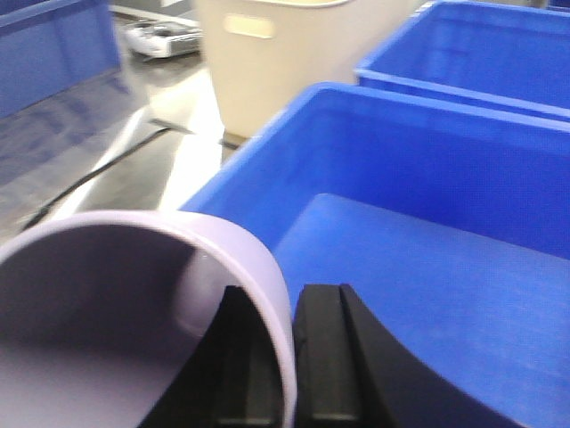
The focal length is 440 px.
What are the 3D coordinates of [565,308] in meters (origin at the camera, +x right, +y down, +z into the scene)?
(0.282, 0.109, 0.446)

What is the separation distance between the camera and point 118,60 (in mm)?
1014

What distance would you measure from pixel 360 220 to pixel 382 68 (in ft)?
0.687

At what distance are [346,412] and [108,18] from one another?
3.413ft

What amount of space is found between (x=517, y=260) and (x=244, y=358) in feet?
1.592

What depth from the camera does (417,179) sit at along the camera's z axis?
0.515m

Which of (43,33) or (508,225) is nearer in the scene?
(508,225)

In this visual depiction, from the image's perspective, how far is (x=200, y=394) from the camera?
0.249 ft

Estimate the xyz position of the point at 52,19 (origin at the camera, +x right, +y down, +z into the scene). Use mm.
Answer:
(-440, -343, 853)

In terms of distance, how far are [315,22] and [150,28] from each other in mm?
620

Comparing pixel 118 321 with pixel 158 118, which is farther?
pixel 158 118

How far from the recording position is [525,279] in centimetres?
47.5

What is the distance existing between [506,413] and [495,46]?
1.867ft

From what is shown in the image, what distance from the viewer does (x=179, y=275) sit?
182 mm

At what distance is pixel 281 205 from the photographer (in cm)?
50.2

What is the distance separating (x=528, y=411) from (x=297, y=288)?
0.233 m

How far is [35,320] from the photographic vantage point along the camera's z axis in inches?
4.66

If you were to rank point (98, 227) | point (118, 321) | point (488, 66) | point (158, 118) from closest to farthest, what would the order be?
point (98, 227), point (118, 321), point (488, 66), point (158, 118)

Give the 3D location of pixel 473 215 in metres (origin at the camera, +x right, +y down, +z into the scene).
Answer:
(0.218, 0.019, 0.510)

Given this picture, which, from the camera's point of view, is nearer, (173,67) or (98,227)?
(98,227)

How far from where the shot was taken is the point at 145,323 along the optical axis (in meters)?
0.160

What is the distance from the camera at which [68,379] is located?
122 mm

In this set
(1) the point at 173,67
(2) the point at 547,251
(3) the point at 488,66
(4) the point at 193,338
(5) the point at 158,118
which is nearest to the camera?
(4) the point at 193,338
